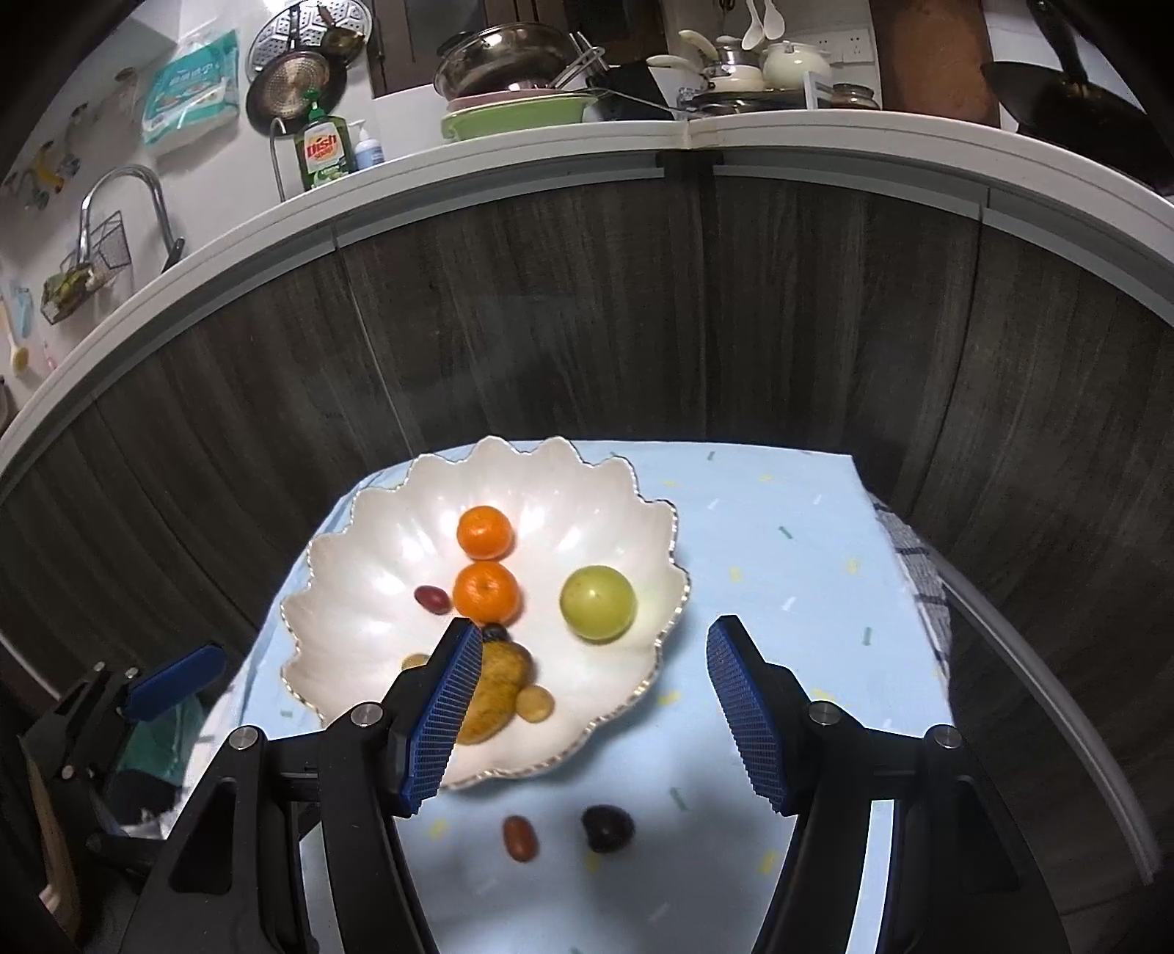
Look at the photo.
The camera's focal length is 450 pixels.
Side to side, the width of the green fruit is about 0.049 m.
